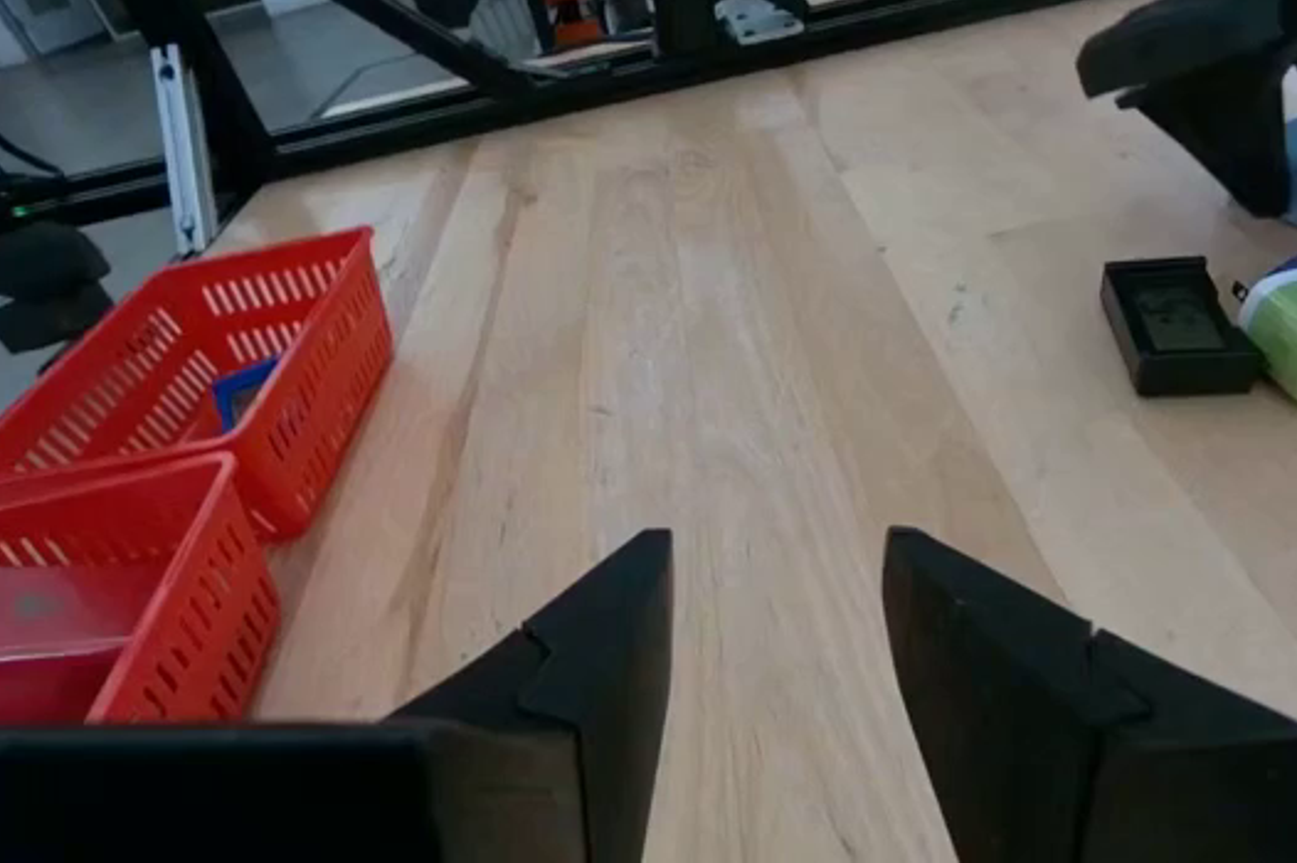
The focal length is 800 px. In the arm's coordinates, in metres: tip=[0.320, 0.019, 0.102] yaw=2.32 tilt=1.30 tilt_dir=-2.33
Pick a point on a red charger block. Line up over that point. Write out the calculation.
Red charger block: pixel (50, 615)
Where the gripper would land: below the image
Error right in the image: about -0.199 m
Error up in the image: about 0.064 m
Image right, in the arm's axes = (cos(yaw), sin(yaw)) = (cos(2.32), sin(2.32)) = (-0.681, 0.732)
Image up, in the arm's axes = (-sin(yaw), cos(yaw)) = (-0.732, -0.681)
Move = error right * image right + error up * image up = -0.199 * (-0.681, 0.732) + 0.064 * (-0.732, -0.681) = (0.089, -0.189) m
New position = tip + move = (0.320, 0.019) + (0.089, -0.189) = (0.409, -0.170) m
Distance to move = sqrt(0.089^2 + (-0.189)^2) = 0.209 m
Lined up already (within 0.02 m)? 0.209 >= 0.02, so no
